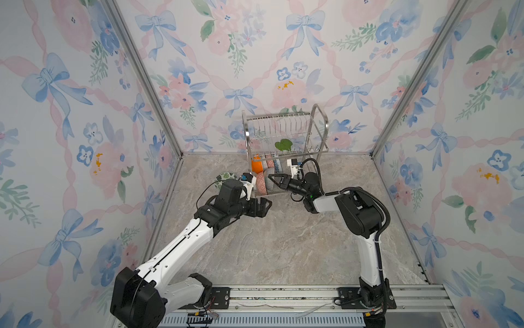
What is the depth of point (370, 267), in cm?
62.4
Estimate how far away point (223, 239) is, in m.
0.90
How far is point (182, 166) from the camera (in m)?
1.19
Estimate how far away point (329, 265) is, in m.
0.83
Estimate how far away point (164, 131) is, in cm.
109.5
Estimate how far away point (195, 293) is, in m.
0.61
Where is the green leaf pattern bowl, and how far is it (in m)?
(219, 178), 1.060 m
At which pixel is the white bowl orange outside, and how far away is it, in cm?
(257, 168), 100.9 cm
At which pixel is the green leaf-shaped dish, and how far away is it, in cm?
(284, 144), 88.2 cm
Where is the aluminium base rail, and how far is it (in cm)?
(417, 299), 76.9 cm
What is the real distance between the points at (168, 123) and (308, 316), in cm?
108.5
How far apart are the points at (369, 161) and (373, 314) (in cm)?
78.9
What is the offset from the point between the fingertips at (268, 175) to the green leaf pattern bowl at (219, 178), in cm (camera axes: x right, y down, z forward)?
-25.3, 1.4, 13.3
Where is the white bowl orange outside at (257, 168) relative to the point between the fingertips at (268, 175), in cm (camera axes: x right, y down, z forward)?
-5.4, -3.7, 8.2
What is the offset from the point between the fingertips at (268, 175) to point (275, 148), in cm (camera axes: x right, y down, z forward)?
2.6, -11.7, -5.2
